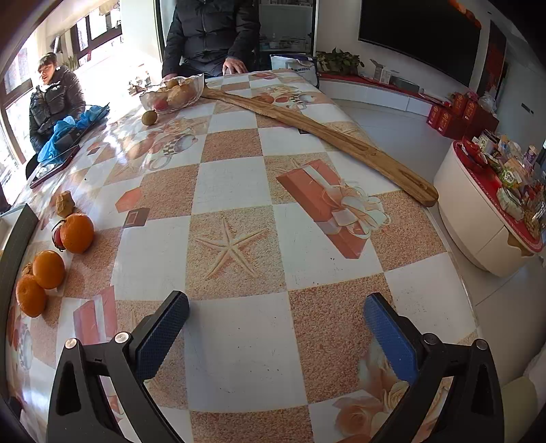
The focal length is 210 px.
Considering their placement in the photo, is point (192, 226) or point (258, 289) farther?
point (192, 226)

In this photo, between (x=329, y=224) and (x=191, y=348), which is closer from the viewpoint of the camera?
(x=191, y=348)

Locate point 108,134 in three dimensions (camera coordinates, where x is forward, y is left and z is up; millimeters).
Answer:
(269, 311, 184)

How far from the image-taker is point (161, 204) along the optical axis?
157 mm

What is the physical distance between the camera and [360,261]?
0.414ft

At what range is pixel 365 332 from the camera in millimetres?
100

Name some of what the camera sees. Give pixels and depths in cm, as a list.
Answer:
- long wooden board (324,132): 20.2 cm

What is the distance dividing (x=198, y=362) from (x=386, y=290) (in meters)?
0.116

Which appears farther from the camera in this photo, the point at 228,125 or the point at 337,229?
the point at 228,125

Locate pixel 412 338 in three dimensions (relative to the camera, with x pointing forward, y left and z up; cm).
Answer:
(6.2, -5.4, -4.1)

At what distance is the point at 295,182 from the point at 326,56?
2066 mm

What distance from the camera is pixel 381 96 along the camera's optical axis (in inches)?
60.79

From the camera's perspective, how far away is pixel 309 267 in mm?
125

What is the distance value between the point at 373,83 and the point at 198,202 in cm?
214.8

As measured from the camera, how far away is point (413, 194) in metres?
0.149

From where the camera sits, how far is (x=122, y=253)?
0.129 metres

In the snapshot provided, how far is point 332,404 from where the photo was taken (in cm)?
7.7

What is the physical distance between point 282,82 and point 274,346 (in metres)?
0.445
